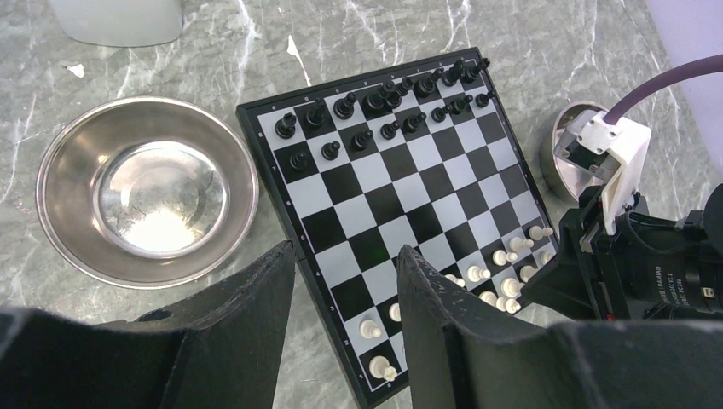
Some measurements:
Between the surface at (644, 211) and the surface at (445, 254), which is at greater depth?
surface at (445, 254)

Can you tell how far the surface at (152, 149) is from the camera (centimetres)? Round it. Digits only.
29

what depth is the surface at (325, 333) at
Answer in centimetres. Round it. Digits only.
32

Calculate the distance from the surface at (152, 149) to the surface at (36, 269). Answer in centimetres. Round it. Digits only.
12

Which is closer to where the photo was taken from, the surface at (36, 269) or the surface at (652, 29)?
surface at (36, 269)

